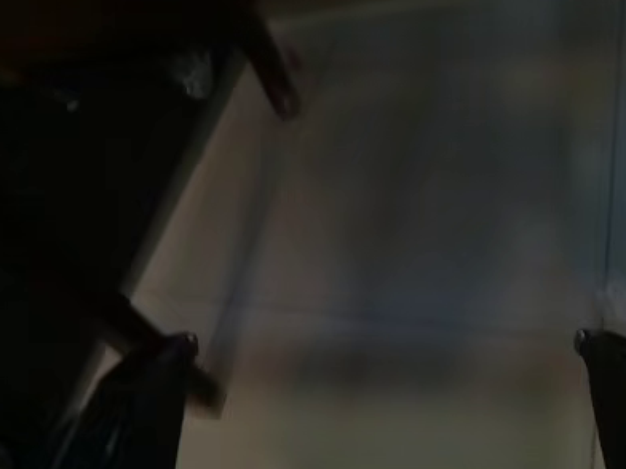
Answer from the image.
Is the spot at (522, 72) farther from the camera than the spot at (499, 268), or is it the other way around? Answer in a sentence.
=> Between the spot at (522, 72) and the spot at (499, 268), the one lying at greater depth is the spot at (522, 72).
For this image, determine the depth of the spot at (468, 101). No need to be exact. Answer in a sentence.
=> From the viewpoint of this photo, the spot at (468, 101) is 934 mm away.
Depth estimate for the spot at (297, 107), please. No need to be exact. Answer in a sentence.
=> The spot at (297, 107) is at a depth of 1046 mm.
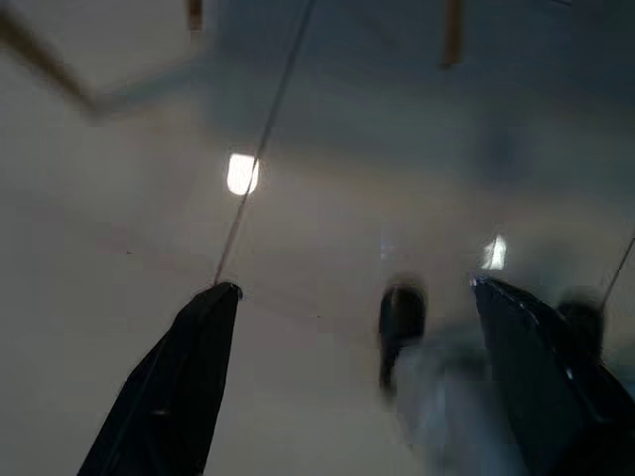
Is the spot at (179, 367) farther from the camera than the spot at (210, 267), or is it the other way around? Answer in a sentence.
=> Between the spot at (179, 367) and the spot at (210, 267), the one lying at greater depth is the spot at (210, 267).
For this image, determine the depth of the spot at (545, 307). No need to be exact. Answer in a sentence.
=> From the viewpoint of this photo, the spot at (545, 307) is 88 mm away.
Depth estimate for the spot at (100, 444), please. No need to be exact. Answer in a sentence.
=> The spot at (100, 444) is at a depth of 65 mm.
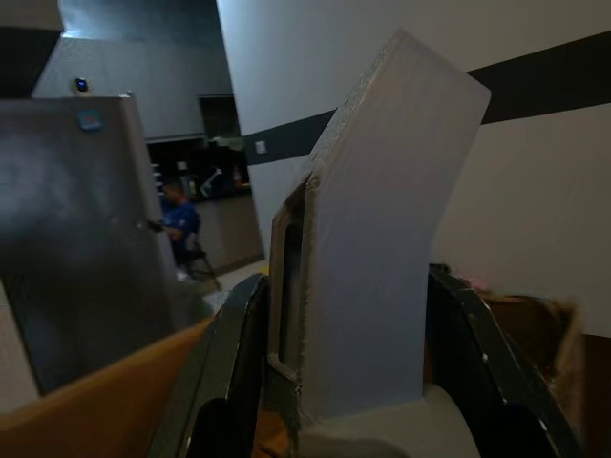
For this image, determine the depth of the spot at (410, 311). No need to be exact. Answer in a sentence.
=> From the viewpoint of this photo, the spot at (410, 311) is 74 mm away.
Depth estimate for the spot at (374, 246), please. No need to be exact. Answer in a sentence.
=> The spot at (374, 246) is at a depth of 72 mm.
